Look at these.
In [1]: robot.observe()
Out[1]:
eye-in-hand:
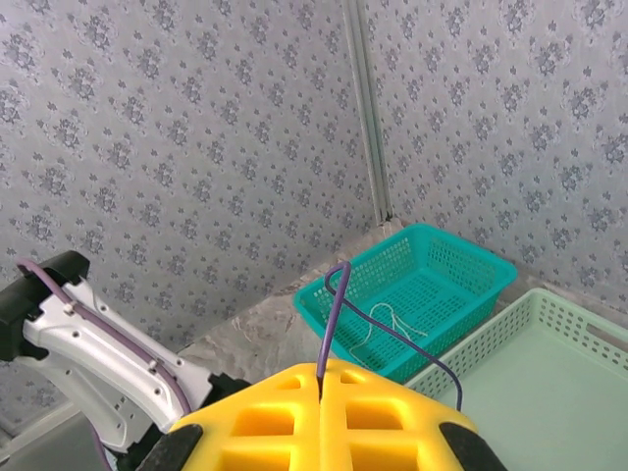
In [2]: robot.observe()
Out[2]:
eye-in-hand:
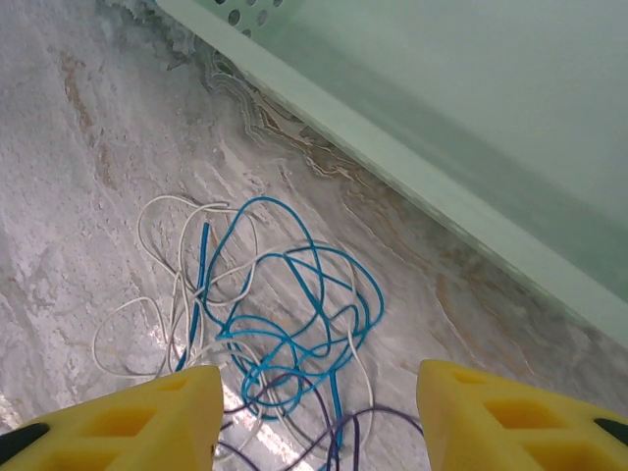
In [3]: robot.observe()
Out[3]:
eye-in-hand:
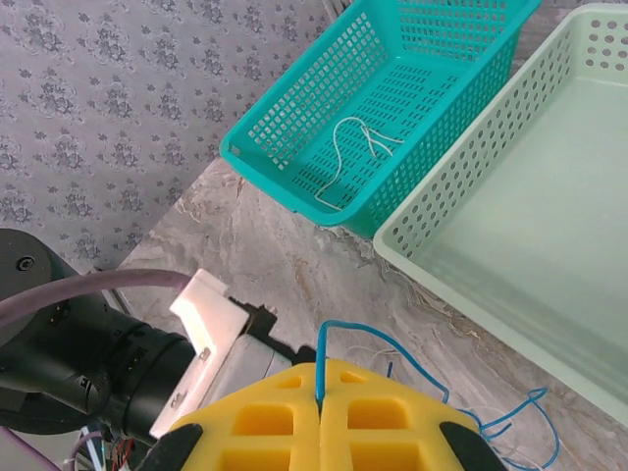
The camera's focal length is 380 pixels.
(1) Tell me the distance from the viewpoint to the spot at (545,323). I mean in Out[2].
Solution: Roughly 185 millimetres from the viewpoint.
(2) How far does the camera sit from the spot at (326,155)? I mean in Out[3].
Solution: 567 millimetres or so.
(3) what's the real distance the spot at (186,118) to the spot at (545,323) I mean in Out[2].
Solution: My estimate is 238 millimetres.
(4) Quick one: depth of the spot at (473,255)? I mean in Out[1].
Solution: It's 744 millimetres away.
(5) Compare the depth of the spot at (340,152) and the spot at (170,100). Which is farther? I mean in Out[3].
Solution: The farther one is the spot at (170,100).
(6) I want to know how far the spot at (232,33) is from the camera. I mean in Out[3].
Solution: The spot at (232,33) sits about 703 millimetres away.
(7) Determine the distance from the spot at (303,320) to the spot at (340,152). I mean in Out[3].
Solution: Just about 251 millimetres.
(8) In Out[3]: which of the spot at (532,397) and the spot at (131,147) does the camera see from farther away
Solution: The spot at (131,147), by depth.
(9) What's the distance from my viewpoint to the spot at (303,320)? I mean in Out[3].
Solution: The spot at (303,320) sits about 447 millimetres away.
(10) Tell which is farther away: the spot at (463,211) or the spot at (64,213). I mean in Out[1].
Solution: The spot at (463,211) is more distant.
